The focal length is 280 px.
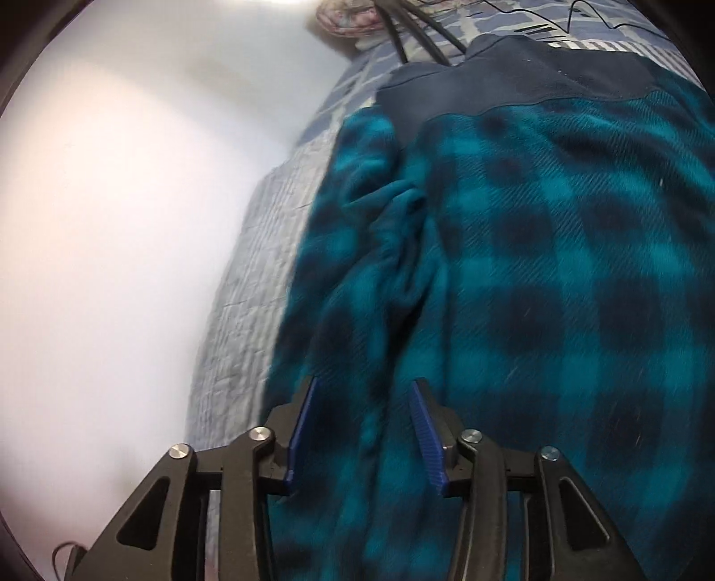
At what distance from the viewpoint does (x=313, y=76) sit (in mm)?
542

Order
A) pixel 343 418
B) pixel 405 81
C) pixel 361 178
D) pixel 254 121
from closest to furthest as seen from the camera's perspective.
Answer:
pixel 343 418 < pixel 361 178 < pixel 405 81 < pixel 254 121

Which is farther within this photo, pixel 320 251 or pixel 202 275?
pixel 202 275

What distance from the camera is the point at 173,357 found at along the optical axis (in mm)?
393

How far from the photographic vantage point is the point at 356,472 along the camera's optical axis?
0.422ft

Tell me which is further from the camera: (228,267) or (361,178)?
(228,267)

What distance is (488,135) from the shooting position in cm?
14.6

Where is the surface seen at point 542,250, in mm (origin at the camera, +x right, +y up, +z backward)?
(90, 30, -110)

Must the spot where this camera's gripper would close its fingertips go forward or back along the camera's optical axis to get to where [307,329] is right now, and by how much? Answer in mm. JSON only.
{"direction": "forward", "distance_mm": 39}

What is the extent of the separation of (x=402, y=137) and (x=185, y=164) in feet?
1.353

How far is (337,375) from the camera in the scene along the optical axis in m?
0.140

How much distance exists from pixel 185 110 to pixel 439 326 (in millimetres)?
589

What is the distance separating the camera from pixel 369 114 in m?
0.224

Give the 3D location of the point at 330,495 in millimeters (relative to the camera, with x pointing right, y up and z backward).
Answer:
(-16, -104, -129)

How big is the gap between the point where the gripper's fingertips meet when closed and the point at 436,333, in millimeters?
46

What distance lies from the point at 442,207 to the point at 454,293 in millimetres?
58

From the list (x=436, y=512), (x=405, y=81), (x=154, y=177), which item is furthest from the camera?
(x=154, y=177)

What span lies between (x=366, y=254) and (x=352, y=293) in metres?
0.028

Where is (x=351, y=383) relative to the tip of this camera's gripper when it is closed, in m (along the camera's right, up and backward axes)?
(-0.005, -0.001, -0.008)

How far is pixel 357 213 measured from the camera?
0.171 meters

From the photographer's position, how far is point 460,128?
160mm

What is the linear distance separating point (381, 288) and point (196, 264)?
0.413 metres

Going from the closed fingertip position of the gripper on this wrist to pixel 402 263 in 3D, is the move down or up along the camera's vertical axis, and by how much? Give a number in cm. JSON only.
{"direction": "up", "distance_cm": 6.2}

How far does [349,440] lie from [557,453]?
0.334 feet

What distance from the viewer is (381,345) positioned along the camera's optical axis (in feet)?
0.452

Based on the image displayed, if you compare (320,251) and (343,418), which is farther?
(320,251)

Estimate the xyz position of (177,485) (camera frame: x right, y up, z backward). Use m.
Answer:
(-0.050, -0.048, -0.051)
